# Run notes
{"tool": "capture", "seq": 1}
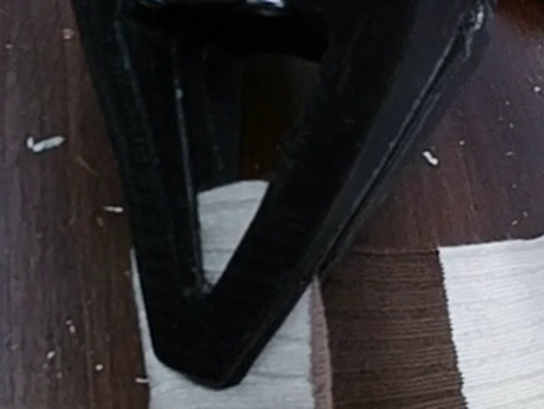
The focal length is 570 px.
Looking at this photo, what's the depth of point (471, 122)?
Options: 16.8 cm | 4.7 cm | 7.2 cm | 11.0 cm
16.8 cm
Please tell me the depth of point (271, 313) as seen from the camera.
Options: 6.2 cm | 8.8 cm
8.8 cm
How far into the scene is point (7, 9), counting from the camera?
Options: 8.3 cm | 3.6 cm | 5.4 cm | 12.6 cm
12.6 cm
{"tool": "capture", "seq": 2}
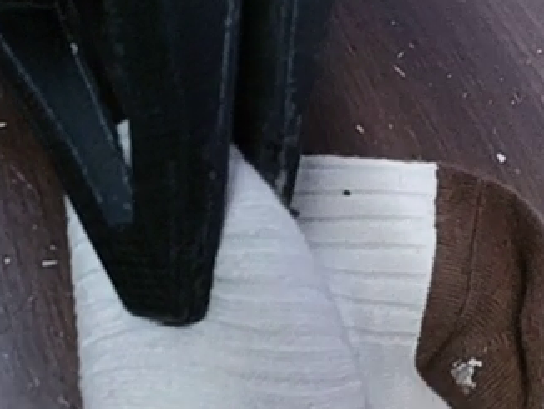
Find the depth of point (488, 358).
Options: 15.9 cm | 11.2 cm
11.2 cm
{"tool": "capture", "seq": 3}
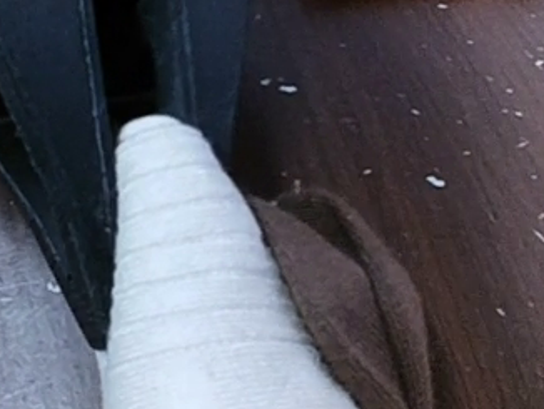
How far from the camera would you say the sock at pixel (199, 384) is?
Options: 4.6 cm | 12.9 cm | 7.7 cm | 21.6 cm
7.7 cm
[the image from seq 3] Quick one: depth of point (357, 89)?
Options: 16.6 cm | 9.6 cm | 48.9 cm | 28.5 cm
16.6 cm
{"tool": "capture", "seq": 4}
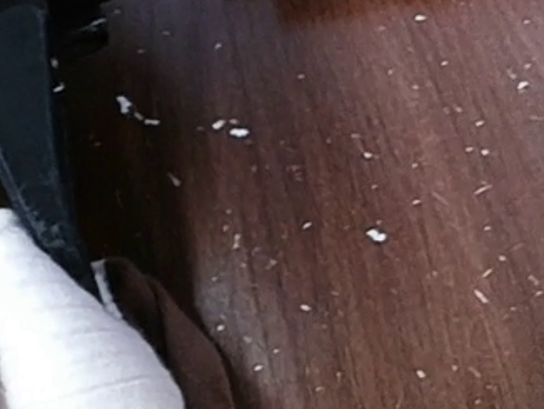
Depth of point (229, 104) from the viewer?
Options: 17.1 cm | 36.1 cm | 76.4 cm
17.1 cm
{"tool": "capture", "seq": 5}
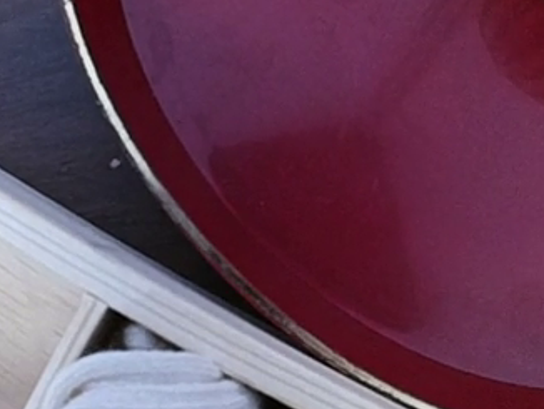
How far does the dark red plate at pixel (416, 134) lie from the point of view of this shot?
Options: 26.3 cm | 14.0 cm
14.0 cm
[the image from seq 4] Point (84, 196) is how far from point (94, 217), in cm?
0.8 cm.
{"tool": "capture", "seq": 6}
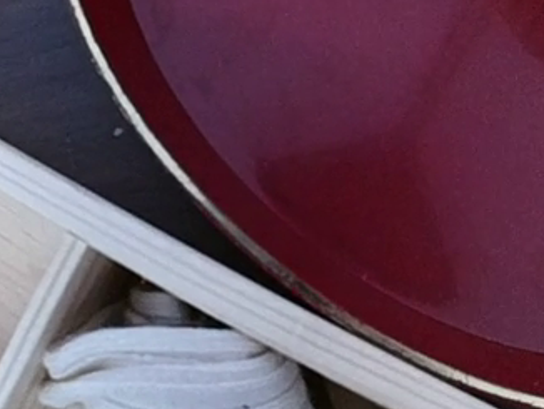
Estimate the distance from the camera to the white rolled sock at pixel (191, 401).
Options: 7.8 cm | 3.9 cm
7.8 cm
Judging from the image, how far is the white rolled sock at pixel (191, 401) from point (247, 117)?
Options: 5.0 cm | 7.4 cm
7.4 cm
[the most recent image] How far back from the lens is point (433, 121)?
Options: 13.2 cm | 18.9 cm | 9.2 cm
13.2 cm
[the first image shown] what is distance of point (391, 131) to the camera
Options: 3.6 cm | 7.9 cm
7.9 cm
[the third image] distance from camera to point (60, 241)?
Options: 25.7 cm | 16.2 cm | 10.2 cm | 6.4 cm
10.2 cm
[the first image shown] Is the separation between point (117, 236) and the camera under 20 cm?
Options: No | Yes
Yes
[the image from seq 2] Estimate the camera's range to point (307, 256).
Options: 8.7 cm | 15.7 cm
8.7 cm
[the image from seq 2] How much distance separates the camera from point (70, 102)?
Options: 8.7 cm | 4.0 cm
8.7 cm
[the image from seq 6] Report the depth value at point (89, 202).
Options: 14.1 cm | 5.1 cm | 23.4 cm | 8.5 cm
8.5 cm
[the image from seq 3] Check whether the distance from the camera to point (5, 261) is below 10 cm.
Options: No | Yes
No
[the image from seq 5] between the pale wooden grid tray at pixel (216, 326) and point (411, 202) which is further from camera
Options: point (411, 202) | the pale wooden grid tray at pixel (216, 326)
point (411, 202)
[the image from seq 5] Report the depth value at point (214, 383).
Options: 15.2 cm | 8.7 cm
8.7 cm
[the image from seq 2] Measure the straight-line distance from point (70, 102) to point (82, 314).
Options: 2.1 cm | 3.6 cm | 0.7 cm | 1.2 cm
3.6 cm
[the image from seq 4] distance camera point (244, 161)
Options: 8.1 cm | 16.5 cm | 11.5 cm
16.5 cm
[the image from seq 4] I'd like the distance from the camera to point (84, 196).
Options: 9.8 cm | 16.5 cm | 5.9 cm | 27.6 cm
16.5 cm
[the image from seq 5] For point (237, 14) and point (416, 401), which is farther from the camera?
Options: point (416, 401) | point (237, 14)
point (237, 14)
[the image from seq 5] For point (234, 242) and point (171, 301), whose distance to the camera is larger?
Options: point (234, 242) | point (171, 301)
point (234, 242)
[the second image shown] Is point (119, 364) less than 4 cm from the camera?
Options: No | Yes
No
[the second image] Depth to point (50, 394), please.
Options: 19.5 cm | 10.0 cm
10.0 cm
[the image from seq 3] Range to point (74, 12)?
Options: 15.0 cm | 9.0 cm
9.0 cm
